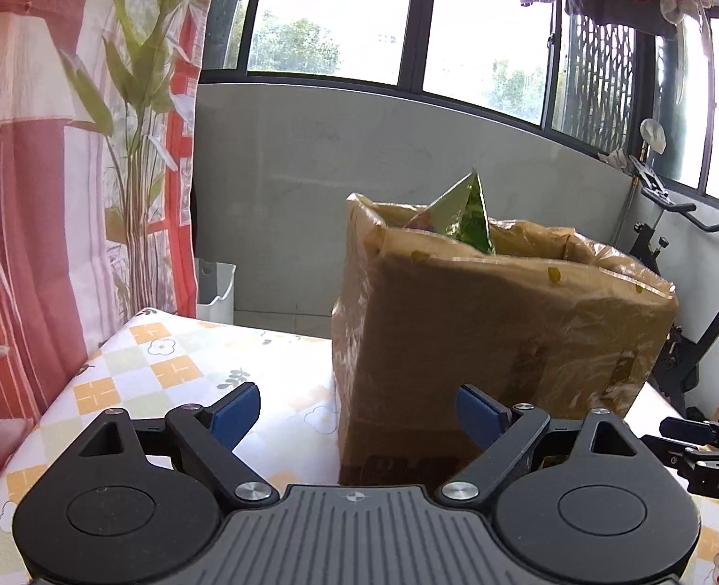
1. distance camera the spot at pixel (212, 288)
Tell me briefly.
1068 mm or so.
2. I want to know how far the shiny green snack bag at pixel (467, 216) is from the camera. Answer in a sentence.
It's roughly 276 mm from the lens.
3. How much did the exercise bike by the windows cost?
The photo can't show that.
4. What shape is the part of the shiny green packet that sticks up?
The part sticking up is roughly triangular.
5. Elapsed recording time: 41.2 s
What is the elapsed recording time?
41.2 s
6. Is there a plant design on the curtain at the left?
Yes, the curtain has a tall leafy plant printed on it.
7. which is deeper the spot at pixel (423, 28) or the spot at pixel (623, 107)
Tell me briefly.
The spot at pixel (623, 107), I'd say.
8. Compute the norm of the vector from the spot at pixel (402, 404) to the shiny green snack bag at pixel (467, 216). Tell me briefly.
About 157 mm apart.
